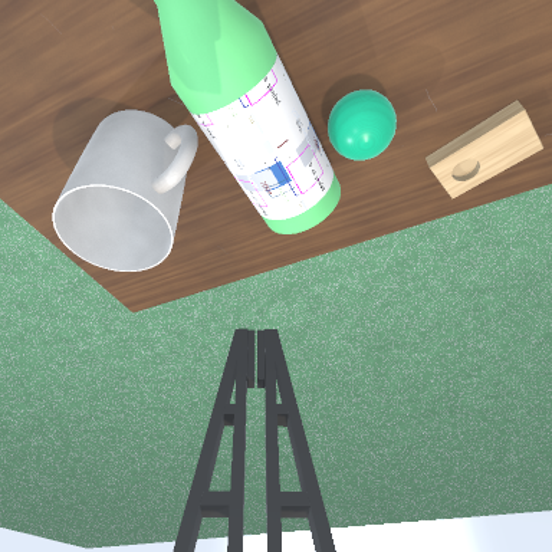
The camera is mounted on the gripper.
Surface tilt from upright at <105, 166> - 0 degrees
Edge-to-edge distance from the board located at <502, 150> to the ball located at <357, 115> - 4.7 cm
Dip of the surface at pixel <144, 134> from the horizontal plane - 89 degrees
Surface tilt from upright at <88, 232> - 0 degrees
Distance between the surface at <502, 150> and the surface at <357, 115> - 11.7 cm
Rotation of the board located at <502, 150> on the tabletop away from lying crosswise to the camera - 41 degrees
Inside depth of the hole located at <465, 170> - 0.6 cm
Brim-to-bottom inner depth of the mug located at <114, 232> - 8.3 cm
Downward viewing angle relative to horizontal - 41 degrees
